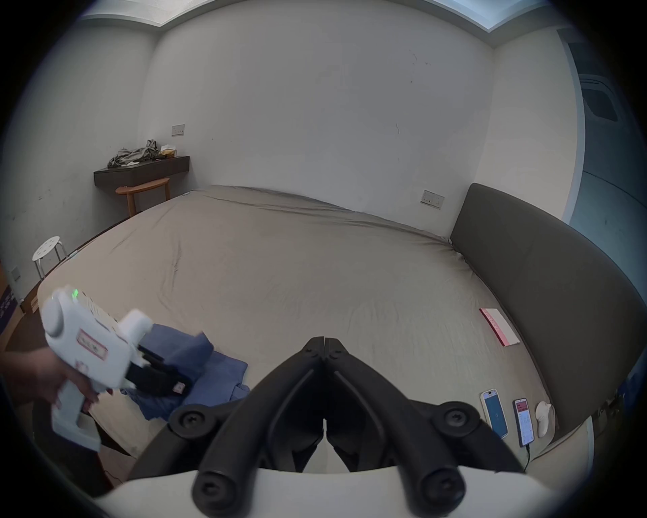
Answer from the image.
(1) Point column 278, row 120 vs point column 382, row 275, which is nearer the lens?
A) point column 278, row 120
B) point column 382, row 275
Solution: B
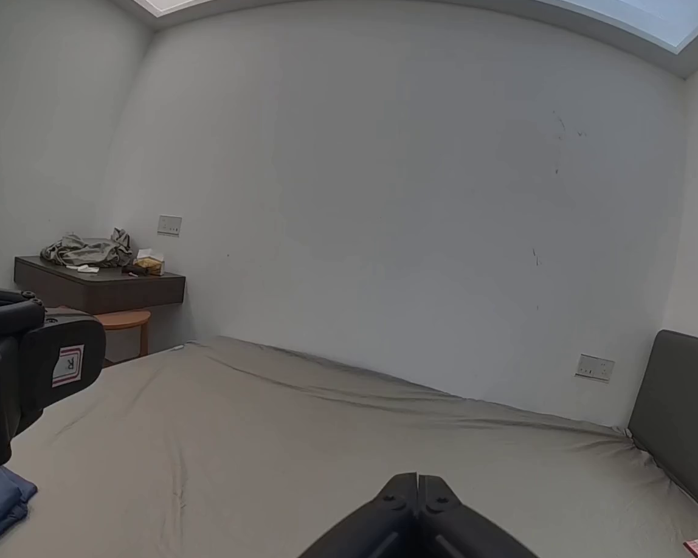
(2) Point column 568, row 106 vs point column 532, row 448, which is nearer the lens?
A) point column 532, row 448
B) point column 568, row 106
Solution: A
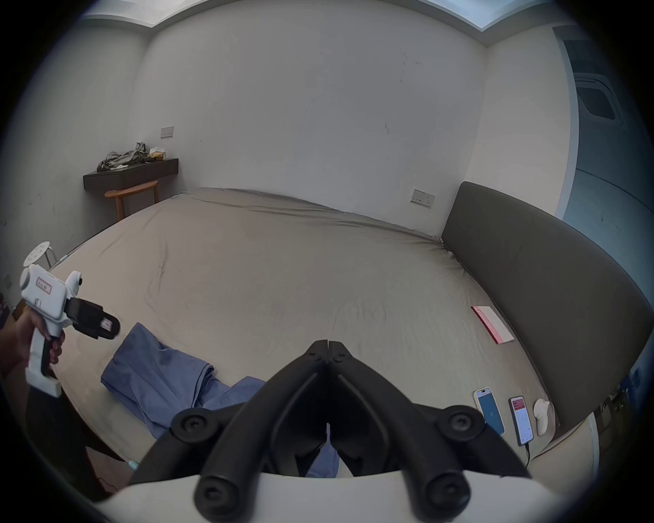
(3) Point column 255, row 389 vs point column 289, row 186, which is nearer the lens?
A) point column 255, row 389
B) point column 289, row 186
Solution: A
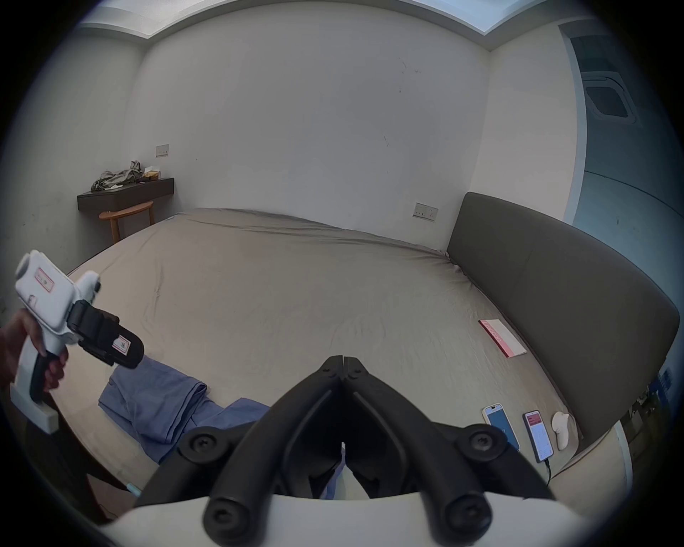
(4) Point column 366, row 226 vs point column 237, row 283, which is nearer the lens?
A) point column 366, row 226
B) point column 237, row 283
Solution: B
